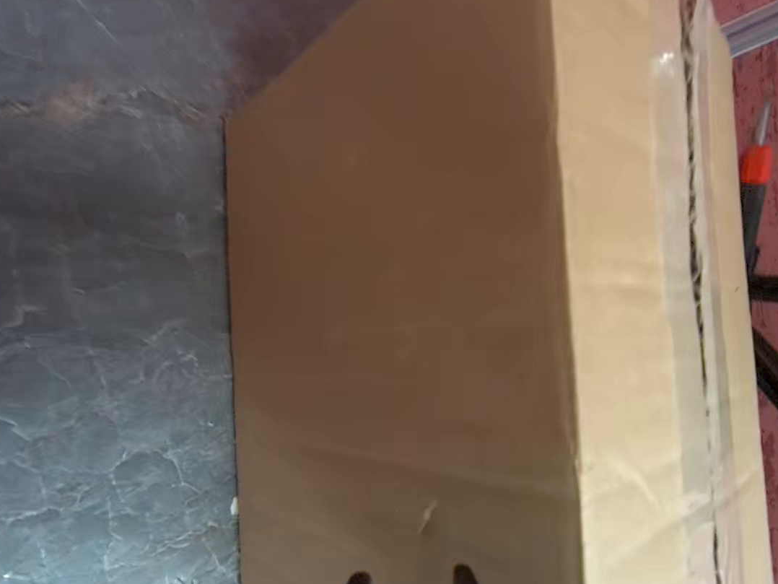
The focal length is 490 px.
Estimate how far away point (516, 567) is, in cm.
10.3
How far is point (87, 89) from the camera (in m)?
0.187
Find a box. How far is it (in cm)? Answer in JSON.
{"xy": [496, 406], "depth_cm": 10.8}
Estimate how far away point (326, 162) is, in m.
0.158
